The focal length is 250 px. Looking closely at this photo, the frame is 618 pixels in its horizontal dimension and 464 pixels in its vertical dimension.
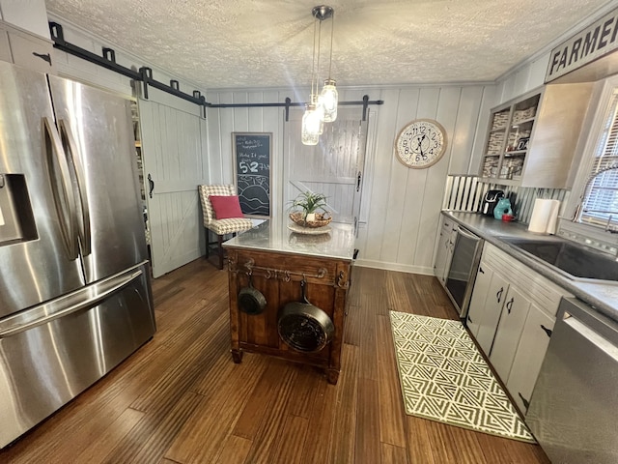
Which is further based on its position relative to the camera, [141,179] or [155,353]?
[141,179]

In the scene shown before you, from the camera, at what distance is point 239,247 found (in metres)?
1.62

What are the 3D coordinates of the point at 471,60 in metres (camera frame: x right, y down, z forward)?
(1.56, -1.65, 2.43)

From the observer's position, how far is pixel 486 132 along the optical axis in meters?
3.09

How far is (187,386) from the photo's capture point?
66.2 inches

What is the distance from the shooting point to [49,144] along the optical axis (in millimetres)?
1267

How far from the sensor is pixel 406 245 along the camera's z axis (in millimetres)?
3635

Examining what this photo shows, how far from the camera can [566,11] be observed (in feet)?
5.37

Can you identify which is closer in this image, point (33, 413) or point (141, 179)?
point (33, 413)

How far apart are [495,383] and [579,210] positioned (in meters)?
1.48

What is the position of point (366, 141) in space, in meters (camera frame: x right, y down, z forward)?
(0.78, -1.23, 3.45)

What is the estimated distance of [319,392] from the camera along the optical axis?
1.67 meters

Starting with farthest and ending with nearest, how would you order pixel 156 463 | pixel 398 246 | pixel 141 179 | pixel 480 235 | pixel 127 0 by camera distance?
1. pixel 398 246
2. pixel 141 179
3. pixel 480 235
4. pixel 127 0
5. pixel 156 463

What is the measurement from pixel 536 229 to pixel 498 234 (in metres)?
0.42

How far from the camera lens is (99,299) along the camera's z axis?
5.13 feet

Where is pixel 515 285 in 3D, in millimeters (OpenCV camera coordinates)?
(1377, 358, 1690)

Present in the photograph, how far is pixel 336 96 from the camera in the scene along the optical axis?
1.71 m

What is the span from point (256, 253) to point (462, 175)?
2981mm

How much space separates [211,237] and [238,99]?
221 cm

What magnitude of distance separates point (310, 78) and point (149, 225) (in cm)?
269

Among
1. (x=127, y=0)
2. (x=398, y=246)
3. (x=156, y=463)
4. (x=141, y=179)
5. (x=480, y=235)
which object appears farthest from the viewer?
(x=398, y=246)

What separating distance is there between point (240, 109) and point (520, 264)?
3.81 metres

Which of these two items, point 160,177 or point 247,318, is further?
point 160,177
